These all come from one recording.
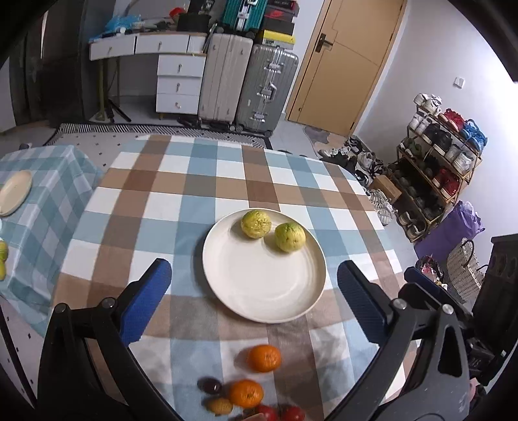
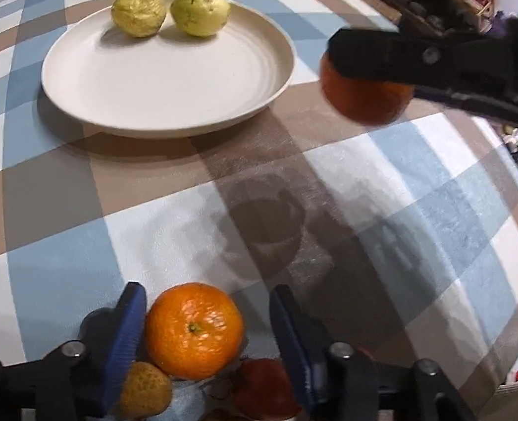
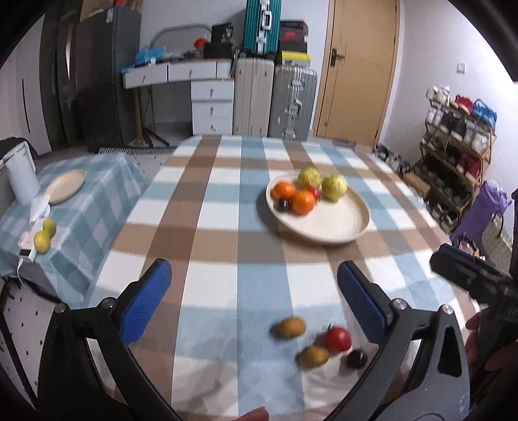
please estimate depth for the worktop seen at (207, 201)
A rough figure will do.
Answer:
About 36 cm.
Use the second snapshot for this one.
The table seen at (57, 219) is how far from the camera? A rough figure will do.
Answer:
About 15 cm.
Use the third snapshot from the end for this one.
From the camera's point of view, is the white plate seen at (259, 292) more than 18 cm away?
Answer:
Yes.
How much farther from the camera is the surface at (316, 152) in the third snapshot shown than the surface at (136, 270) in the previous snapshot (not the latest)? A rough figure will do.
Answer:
44 cm.
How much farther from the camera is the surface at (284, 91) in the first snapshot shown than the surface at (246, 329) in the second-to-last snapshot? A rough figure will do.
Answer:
120 cm.
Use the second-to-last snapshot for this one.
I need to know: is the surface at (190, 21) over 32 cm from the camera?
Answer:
No.
